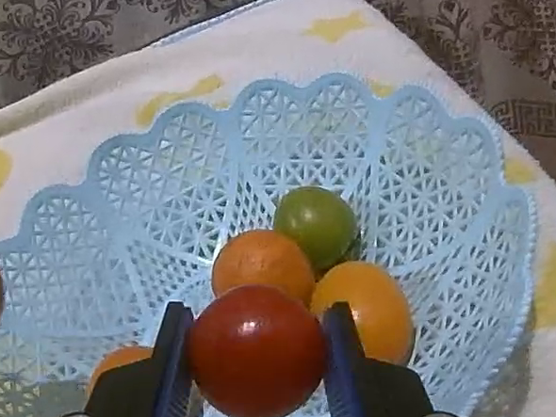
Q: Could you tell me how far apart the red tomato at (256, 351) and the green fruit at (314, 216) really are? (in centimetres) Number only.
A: 12.3
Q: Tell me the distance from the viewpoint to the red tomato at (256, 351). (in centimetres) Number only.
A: 10.7
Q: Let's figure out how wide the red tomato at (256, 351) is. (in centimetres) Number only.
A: 2.7
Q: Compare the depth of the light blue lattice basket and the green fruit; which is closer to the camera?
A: green fruit
